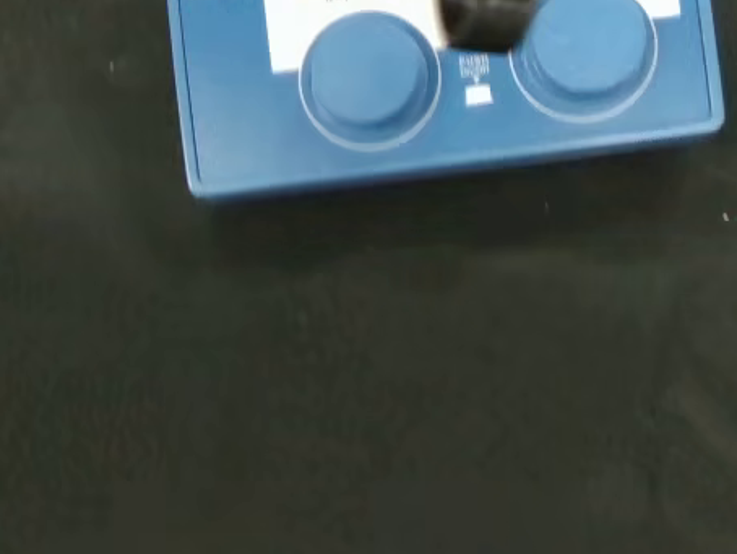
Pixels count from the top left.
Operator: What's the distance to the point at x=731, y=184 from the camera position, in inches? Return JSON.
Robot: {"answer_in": 11.9}
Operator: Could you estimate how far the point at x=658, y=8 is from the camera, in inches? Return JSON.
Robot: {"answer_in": 11.3}
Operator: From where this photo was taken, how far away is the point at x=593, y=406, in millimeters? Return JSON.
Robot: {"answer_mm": 283}
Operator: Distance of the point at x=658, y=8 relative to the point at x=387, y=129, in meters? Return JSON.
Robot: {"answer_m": 0.086}
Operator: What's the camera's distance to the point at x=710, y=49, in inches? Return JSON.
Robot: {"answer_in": 11.2}
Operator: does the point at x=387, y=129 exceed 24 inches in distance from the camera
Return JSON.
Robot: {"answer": false}
